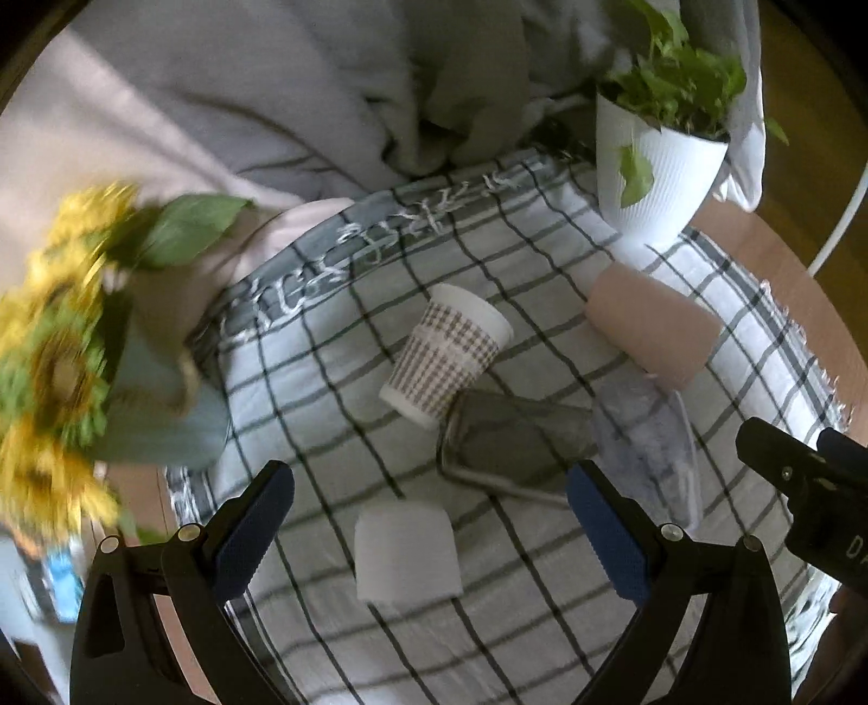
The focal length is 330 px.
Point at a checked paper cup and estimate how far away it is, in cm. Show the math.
Location: (459, 336)
Endpoints: (413, 420), (480, 298)
Apparent size = √((480 - 413)² + (420 - 298)²) = 139 px
Real size ≈ 9.7 cm
Distance from the camera = focal length × real size / apparent size = 330 × 9.7 / 139 = 23.0 cm
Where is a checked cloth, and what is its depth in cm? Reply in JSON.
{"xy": [302, 344], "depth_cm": 32.8}
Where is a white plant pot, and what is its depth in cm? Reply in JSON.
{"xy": [664, 206], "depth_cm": 24.4}
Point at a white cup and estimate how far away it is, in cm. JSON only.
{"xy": [405, 539], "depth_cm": 17.8}
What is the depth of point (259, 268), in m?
0.32
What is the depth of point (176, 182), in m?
0.20
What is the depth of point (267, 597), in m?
0.22
